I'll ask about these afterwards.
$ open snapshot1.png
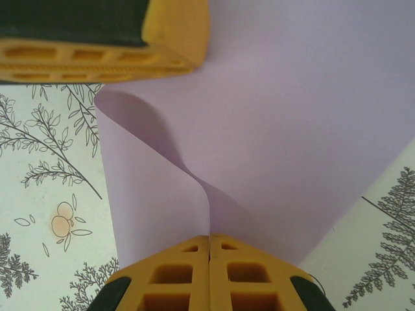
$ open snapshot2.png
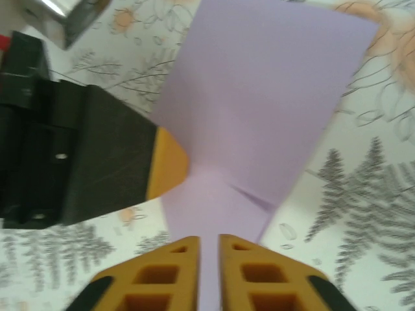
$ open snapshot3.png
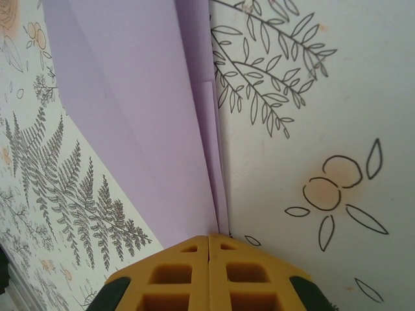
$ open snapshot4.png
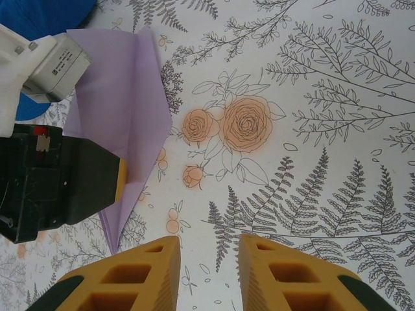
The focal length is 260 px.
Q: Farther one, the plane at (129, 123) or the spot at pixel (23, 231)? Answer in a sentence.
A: Comparing how far the plane at (129, 123) and the spot at pixel (23, 231) are from the camera, the farther is the plane at (129, 123).
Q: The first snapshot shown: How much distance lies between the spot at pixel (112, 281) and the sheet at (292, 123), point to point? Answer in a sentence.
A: As the crow flies, the spot at pixel (112, 281) to the sheet at (292, 123) is 7.2cm.
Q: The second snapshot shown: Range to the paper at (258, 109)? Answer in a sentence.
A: The image puts the paper at (258, 109) at a depth of 14.2cm.
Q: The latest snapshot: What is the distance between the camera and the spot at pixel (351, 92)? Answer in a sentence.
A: Looking through the camera, the spot at pixel (351, 92) is about 14.7cm away.
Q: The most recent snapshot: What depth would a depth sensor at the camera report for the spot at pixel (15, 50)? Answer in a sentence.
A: Relative to the camera, the spot at pixel (15, 50) sits at a depth of 15.7cm.
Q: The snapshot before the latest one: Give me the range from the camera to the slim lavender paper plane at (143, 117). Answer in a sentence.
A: Measured from the camera, the slim lavender paper plane at (143, 117) is 9.8cm away.
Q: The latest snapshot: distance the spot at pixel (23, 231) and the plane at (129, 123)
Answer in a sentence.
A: The direct distance between the spot at pixel (23, 231) and the plane at (129, 123) works out to 13.1cm.
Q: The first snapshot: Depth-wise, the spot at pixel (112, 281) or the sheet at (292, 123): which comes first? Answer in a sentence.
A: Comparing the spot at pixel (112, 281) with the sheet at (292, 123), the nearer to the camera is the spot at pixel (112, 281).
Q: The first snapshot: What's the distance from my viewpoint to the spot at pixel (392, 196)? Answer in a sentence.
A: The estimated depth of the spot at pixel (392, 196) from the camera is 8.1cm.
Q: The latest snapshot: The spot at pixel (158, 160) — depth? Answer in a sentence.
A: The estimated depth of the spot at pixel (158, 160) from the camera is 22.0cm.
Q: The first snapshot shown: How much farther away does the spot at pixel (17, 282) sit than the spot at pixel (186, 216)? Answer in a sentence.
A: Relative to the camera, the spot at pixel (17, 282) is deeper than the spot at pixel (186, 216) by 2.2cm.
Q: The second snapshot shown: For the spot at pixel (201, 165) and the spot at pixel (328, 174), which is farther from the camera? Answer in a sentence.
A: Out of the spot at pixel (201, 165) and the spot at pixel (328, 174), the one further from the camera is the spot at pixel (201, 165).
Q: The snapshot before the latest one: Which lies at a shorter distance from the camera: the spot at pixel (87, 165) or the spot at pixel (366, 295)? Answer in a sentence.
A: Of the spot at pixel (87, 165) and the spot at pixel (366, 295), the lower depth value goes to the spot at pixel (366, 295).
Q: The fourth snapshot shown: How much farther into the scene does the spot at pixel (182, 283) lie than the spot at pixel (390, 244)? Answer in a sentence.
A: The range offset of the spot at pixel (182, 283) beyond the spot at pixel (390, 244) is 6.5cm.
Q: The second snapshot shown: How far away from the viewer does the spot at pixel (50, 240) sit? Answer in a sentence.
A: Seen from the camera, the spot at pixel (50, 240) lies at a depth of 20.5cm.
